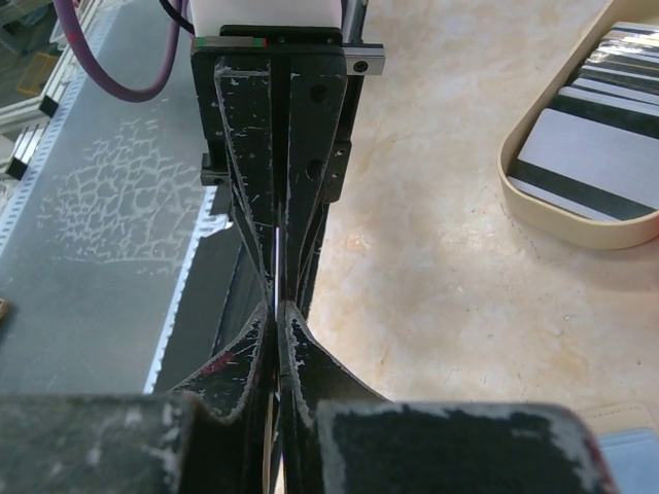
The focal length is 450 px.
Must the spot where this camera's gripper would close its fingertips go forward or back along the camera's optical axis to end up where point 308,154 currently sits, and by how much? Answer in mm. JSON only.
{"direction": "forward", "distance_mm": 38}

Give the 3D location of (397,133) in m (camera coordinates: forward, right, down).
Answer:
(0.398, 0.059, -0.100)

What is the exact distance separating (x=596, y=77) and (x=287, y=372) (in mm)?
318

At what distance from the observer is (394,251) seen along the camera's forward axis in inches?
13.77

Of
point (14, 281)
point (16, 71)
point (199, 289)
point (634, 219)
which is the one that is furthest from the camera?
point (16, 71)

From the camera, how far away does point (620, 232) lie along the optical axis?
0.873ft

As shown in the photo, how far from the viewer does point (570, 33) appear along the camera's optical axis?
371 millimetres

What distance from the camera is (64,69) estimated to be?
74.6 centimetres

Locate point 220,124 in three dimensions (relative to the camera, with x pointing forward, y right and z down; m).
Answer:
(0.198, -0.049, -0.056)

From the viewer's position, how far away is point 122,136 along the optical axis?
57.1 cm

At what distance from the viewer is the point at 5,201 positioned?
0.63m

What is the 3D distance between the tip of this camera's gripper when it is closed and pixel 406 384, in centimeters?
18.4

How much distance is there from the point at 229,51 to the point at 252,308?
9.73 inches

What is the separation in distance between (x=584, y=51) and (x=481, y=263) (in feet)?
0.53

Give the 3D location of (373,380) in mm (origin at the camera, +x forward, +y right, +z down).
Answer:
(313, 30, 93)

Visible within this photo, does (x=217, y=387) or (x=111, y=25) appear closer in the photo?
(x=217, y=387)

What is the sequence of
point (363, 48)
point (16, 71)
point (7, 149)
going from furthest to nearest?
point (16, 71)
point (7, 149)
point (363, 48)

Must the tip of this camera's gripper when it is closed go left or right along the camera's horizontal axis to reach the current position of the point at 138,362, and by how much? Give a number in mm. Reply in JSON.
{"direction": "left", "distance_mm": 159}

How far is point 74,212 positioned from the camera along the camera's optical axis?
1.770 feet

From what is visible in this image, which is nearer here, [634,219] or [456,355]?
[634,219]

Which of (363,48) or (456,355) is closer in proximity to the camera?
(363,48)

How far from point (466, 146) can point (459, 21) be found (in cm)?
14.5

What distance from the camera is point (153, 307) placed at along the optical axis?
41.6 centimetres

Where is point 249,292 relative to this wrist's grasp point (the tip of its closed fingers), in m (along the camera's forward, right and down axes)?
(0.236, -0.053, 0.018)

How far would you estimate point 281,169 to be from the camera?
191 millimetres

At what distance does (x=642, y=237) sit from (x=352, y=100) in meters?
0.19

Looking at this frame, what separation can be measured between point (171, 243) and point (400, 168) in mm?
238
